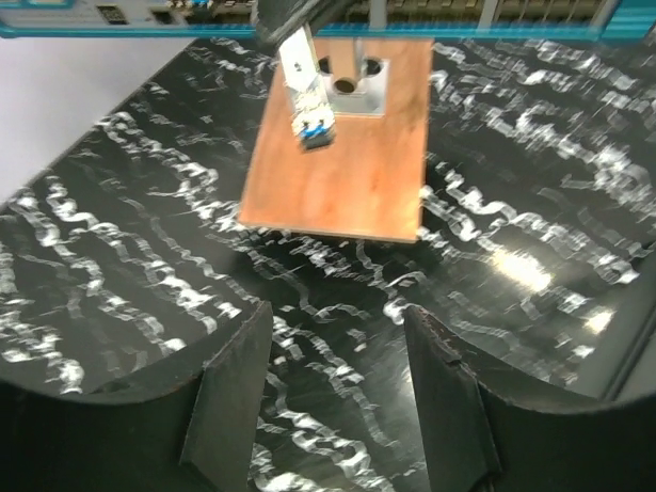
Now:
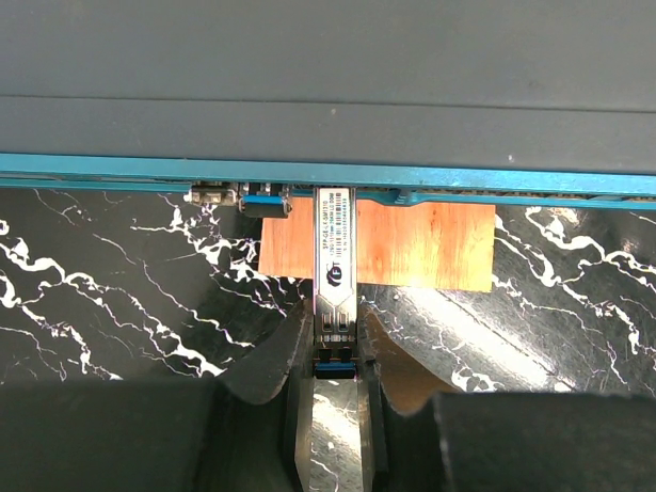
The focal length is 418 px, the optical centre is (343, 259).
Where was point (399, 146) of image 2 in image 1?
out of view
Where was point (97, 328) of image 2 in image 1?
[109, 262]
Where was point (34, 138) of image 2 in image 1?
out of view
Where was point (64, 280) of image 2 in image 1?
[92, 227]
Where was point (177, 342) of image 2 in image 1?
[167, 273]
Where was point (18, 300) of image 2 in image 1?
[55, 241]
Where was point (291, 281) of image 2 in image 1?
[262, 231]
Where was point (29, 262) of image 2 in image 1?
[70, 215]
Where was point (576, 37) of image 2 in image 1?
out of view
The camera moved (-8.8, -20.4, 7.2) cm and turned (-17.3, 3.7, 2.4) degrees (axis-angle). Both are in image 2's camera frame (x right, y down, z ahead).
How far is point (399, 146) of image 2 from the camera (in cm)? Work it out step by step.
Match in image 1: out of view, so can't triangulate
Estimated depth ≈ 10.7 cm
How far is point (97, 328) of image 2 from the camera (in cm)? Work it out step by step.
Match in image 1: (109, 262)
Lens distortion: small
Without the rotation = (109, 262) rotated by (17.3, -3.7, -2.4) degrees = (59, 141)
Parallax in y = 141 - 328 = -187 px
Pixels from centre = 141 - 259 = -118 px
Depth = (focal length × move down - pixels from centre × move ahead) / parallax = (418 × (-20.4) - (-118) × 7.2) / (-187) = (-8527.2 - (-849.6)) / (-187) = -7677.6 / (-187) = 41.1 cm
